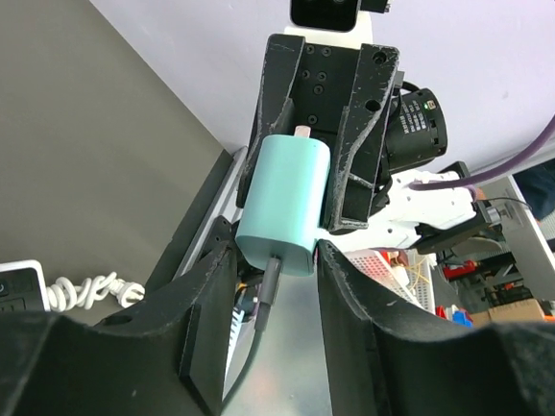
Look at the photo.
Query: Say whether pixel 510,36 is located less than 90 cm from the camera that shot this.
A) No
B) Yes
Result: B
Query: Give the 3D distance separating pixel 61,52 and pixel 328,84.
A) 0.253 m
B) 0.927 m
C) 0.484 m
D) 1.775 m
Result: C
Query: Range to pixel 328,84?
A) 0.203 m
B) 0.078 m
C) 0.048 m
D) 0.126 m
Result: A
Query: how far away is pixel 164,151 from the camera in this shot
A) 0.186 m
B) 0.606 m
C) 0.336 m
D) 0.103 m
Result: B
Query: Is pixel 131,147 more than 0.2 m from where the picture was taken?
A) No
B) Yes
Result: B
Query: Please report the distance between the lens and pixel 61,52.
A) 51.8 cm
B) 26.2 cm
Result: A
